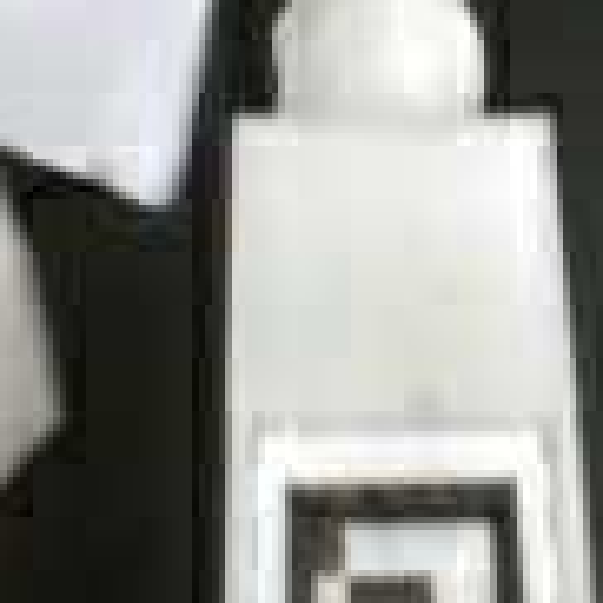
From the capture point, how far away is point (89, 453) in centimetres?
17.6

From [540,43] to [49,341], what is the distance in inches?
3.88

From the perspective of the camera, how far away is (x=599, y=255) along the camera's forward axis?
19.3 cm

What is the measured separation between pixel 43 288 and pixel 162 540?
0.034m

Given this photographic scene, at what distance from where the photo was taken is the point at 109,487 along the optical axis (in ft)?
0.573

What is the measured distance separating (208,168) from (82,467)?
3.9 cm

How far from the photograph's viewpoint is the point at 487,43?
0.670 feet

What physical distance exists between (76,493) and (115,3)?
56 mm

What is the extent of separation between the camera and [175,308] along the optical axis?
0.184 meters

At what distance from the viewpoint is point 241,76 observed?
19.8 cm

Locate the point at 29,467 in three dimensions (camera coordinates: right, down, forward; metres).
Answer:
(-0.045, 0.015, 0.175)

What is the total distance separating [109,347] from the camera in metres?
0.181

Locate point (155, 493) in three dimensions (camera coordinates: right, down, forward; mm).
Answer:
(-24, 18, 175)

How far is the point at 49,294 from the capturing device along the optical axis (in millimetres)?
183

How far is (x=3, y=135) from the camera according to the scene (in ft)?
0.626

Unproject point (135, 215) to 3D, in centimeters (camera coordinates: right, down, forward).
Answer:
(-2.9, -0.9, 18.9)
